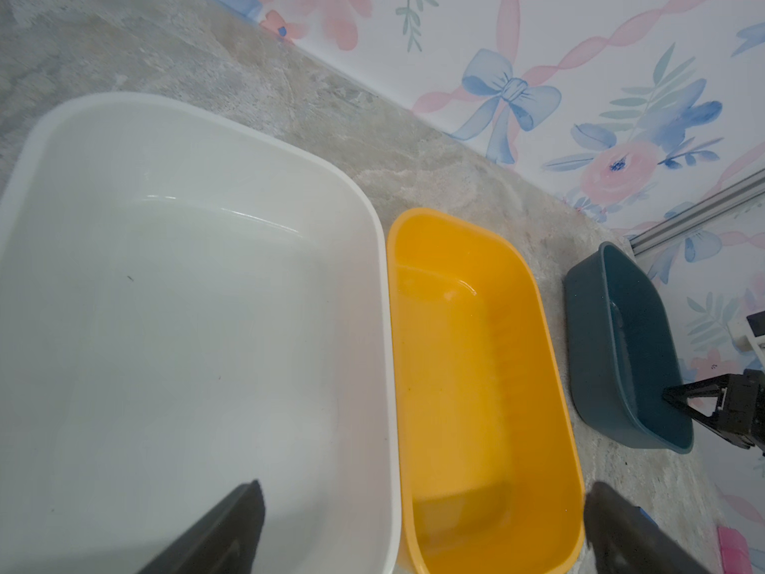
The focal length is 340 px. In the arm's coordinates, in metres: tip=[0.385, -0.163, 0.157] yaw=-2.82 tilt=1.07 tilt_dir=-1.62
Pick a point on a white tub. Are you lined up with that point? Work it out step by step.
White tub: at (172, 320)
Where the gripper would land if it went straight down: (286, 501)
Offset right in the image ≈ -0.082 m
Offset up in the image ≈ 0.087 m
Image right, in the arm's axes = (cos(yaw), sin(yaw)) = (cos(-2.82), sin(-2.82)) = (-0.949, -0.316)
Image up, in the arm's axes = (-sin(yaw), cos(yaw)) = (0.316, -0.949)
Move = offset right × image right + offset up × image up = -0.082 × (-0.949, -0.316) + 0.087 × (0.316, -0.949) = (0.105, -0.057) m
Goal = tip + move = (0.385, -0.163) + (0.105, -0.057) = (0.490, -0.220) m
Length of the move = √(0.105² + (-0.057)²) = 0.119 m
Lined up (within 0.02 m)? 0.119 ≥ 0.02, so no
